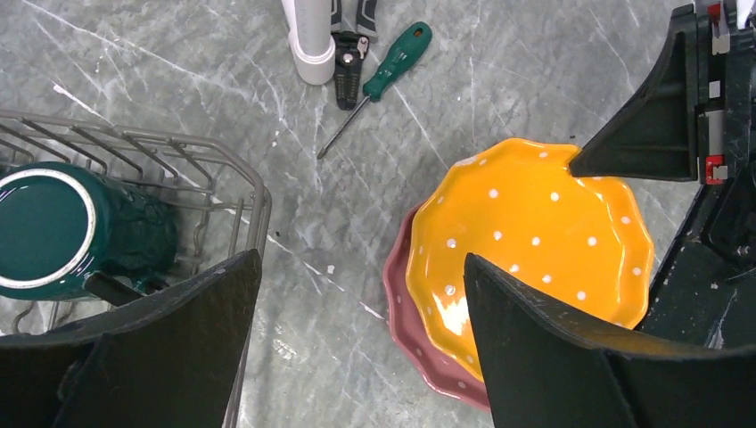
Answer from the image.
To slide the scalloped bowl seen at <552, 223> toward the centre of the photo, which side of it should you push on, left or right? right
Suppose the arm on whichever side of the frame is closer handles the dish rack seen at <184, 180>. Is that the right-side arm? no
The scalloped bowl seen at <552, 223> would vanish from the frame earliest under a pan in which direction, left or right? left
